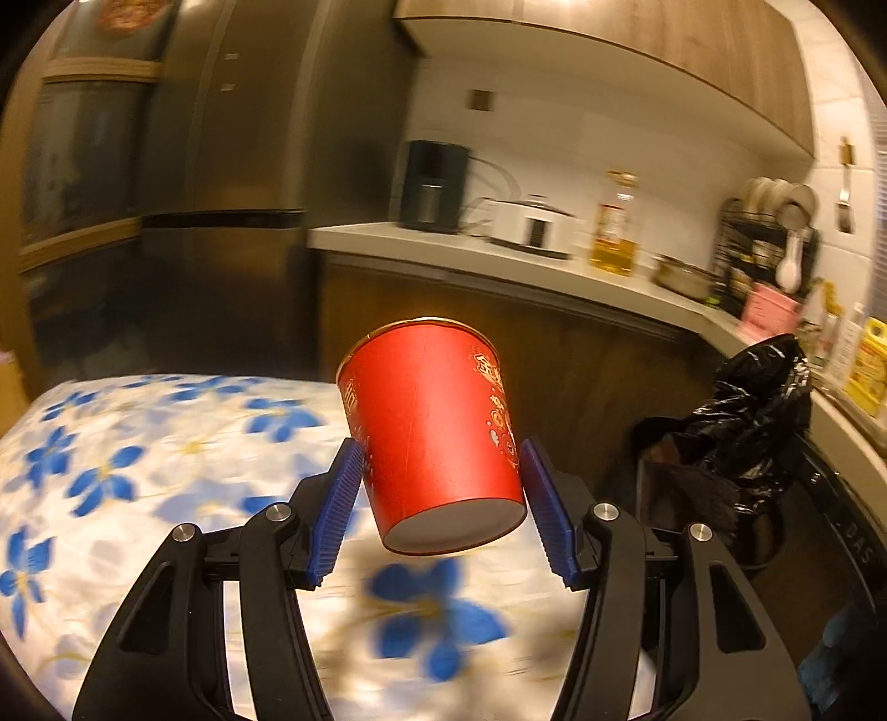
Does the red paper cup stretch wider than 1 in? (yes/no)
Yes
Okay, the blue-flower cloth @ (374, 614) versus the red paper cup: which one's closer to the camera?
The red paper cup
